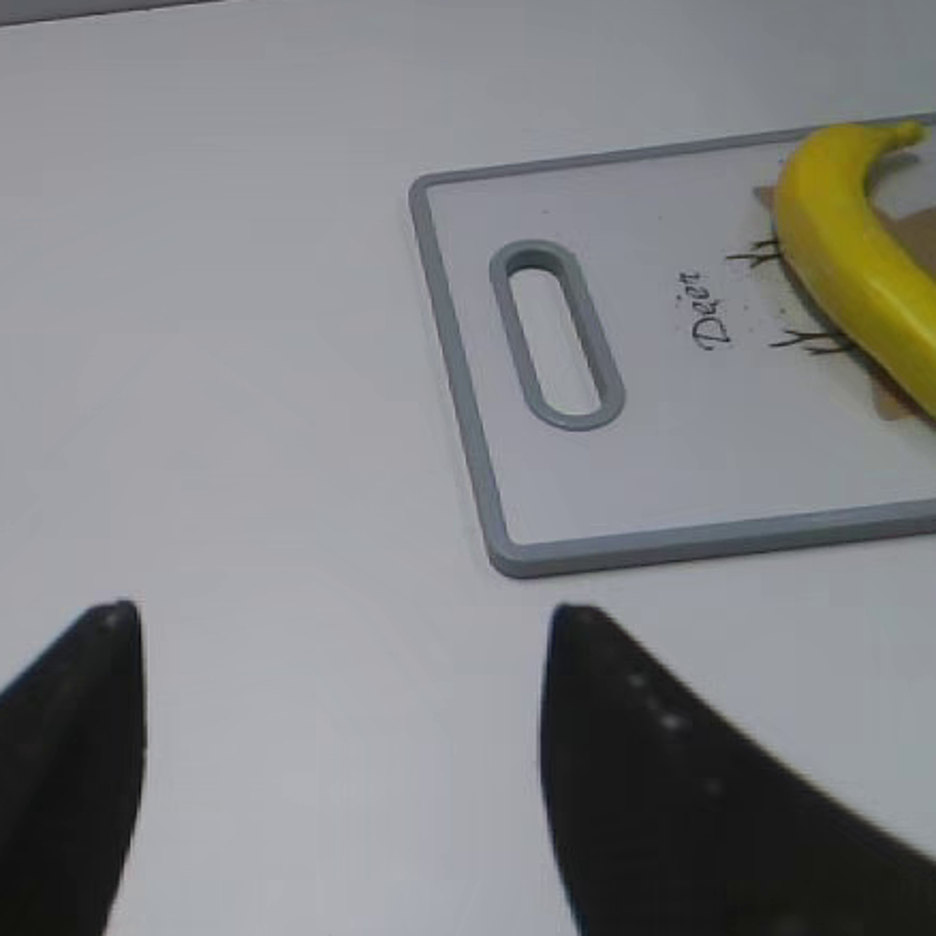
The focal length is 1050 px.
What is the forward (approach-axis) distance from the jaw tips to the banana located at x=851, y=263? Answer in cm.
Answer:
31.4 centimetres.
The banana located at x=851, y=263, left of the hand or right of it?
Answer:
Right.
